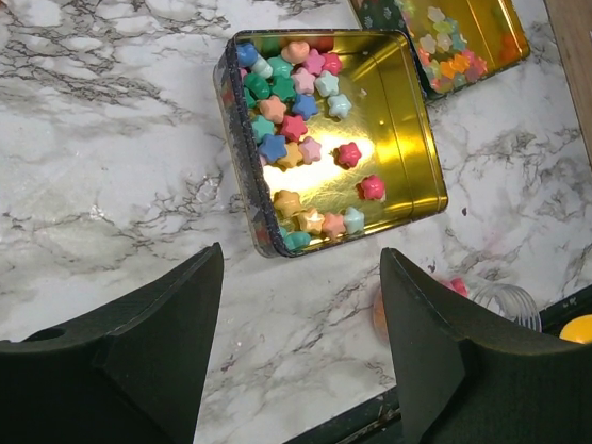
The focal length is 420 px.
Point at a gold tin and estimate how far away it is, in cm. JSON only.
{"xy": [388, 124], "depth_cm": 40.8}
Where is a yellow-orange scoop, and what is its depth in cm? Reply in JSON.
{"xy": [591, 327], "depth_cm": 23.9}
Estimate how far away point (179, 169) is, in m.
0.324
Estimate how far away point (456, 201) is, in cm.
45.5
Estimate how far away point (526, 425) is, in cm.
5.2
